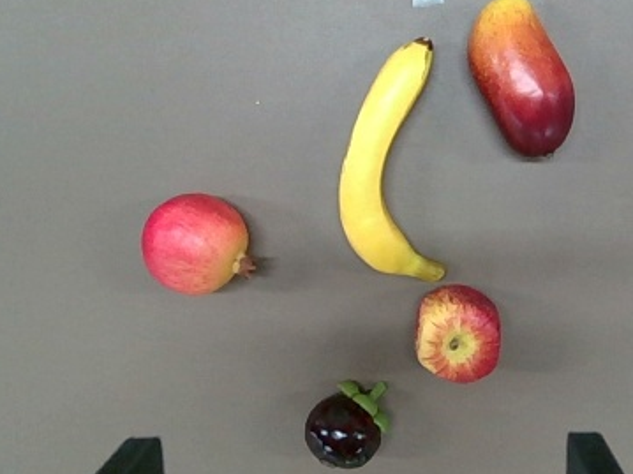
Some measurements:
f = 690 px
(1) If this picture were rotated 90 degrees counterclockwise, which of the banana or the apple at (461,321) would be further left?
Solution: the banana
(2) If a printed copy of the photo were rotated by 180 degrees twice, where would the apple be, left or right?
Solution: right
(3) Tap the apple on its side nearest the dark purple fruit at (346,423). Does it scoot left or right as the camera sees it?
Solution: right
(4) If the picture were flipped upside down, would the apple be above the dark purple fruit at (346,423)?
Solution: no
